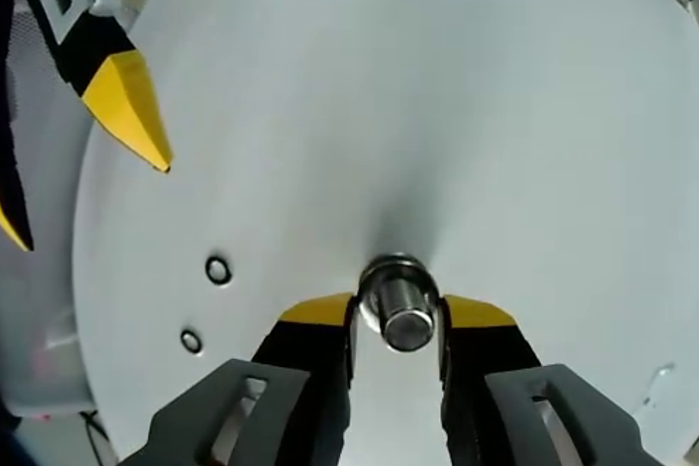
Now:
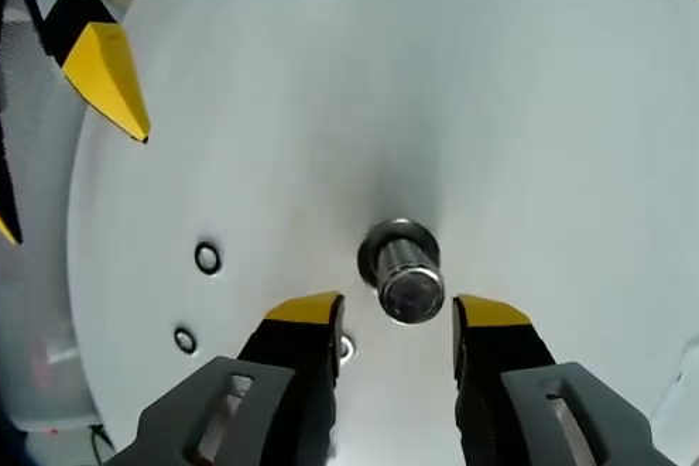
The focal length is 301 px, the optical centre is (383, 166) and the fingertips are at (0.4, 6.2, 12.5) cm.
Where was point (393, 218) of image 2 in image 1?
[394, 251]
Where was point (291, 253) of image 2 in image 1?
[297, 269]
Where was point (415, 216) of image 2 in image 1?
[414, 250]
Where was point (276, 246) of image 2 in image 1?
[283, 263]
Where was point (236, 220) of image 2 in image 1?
[246, 239]
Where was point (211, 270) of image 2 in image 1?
[220, 281]
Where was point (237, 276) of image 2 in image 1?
[246, 286]
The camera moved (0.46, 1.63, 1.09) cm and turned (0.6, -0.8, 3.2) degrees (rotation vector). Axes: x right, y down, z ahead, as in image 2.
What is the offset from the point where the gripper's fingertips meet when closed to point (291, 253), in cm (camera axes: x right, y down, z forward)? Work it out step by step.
Match in image 1: (297, 269)
Lens distortion: too large to triangulate
Depth ≈ 13.7 cm
Right of the camera ≈ -4.5 cm
Down from the camera ≈ 4.2 cm
From the fingertips = (right, down, depth) − fingertips = (-4.5, 4.2, 13.7) − (0.4, 6.2, 12.5) = (-4.9, -2.0, 1.2) cm
Would closing now pinch that exact spot? no
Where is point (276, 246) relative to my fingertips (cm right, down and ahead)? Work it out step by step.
Match in image 1: (283, 263)
Lens distortion: too large to triangulate
Depth ≈ 13.7 cm
Right of the camera ≈ -5.3 cm
Down from the camera ≈ 3.9 cm
From the fingertips = (right, down, depth) − fingertips = (-5.3, 3.9, 13.7) − (0.4, 6.2, 12.5) = (-5.7, -2.3, 1.2) cm
Would closing now pinch that exact spot? no
